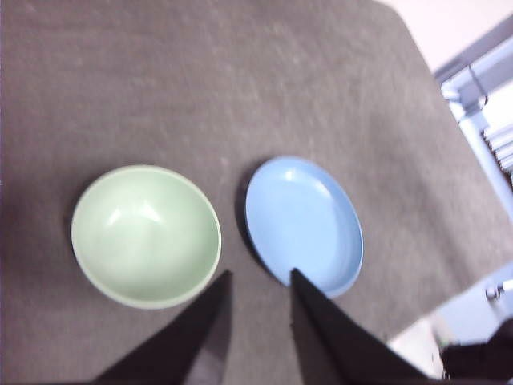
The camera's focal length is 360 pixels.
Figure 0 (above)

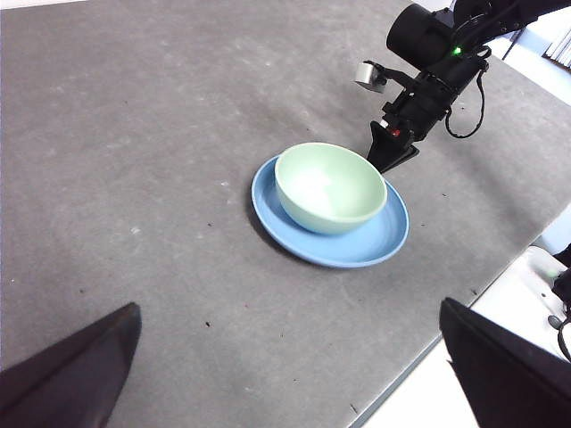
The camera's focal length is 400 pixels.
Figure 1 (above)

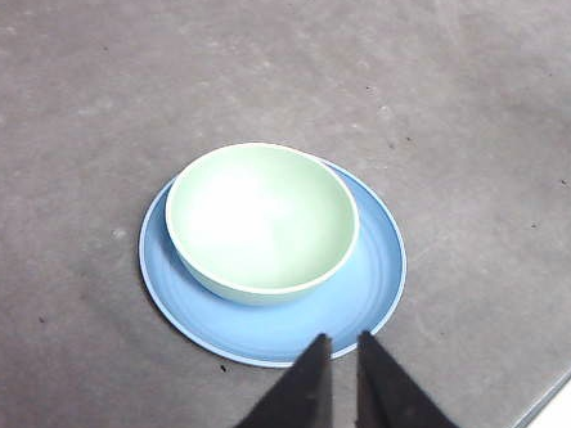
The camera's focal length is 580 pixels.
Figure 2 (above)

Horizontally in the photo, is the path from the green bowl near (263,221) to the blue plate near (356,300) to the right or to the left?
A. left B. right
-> B
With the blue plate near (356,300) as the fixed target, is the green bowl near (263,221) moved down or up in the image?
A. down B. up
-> A
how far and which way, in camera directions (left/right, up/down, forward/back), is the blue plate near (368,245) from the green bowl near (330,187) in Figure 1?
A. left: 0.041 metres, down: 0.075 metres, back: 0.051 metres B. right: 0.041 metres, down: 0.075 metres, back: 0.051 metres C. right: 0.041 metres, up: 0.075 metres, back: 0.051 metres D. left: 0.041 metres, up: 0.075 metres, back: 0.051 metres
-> B
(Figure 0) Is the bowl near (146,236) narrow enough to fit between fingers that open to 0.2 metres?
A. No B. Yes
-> B
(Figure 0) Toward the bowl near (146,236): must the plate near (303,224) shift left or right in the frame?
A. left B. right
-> A
